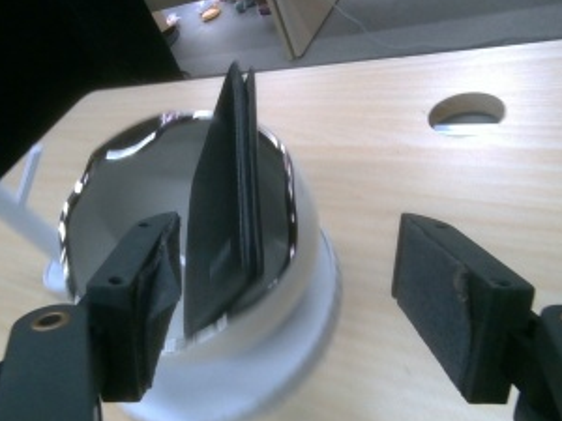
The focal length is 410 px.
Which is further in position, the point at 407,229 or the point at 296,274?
the point at 296,274

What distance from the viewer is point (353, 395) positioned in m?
0.208

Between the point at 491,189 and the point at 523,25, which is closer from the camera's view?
the point at 491,189

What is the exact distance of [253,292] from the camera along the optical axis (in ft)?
0.518

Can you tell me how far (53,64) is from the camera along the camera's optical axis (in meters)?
1.117

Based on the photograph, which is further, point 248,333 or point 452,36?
point 452,36

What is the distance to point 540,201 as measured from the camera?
0.247 meters

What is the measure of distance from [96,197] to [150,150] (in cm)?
4.4

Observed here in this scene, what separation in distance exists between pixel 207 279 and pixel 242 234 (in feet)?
0.134

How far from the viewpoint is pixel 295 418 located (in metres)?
0.209

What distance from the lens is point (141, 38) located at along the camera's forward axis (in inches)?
53.31

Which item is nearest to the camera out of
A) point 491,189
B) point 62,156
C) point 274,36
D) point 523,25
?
point 491,189

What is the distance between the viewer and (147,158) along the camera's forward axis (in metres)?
0.219

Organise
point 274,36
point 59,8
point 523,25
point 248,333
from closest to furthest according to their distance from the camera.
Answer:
point 248,333 < point 59,8 < point 523,25 < point 274,36

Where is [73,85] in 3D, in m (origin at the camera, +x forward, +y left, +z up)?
(1.173, 0.620, 0.377)

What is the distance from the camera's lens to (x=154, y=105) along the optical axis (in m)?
0.505

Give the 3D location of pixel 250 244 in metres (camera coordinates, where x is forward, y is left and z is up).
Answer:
(0.140, 0.011, -0.012)

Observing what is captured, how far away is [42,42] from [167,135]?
1.137 meters

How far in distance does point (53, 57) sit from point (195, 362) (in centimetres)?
122.1

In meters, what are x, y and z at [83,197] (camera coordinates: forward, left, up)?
(0.214, 0.108, 0.007)

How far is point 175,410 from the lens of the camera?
0.217 meters

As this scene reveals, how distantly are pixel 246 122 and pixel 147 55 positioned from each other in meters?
1.399

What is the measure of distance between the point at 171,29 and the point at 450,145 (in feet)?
8.736
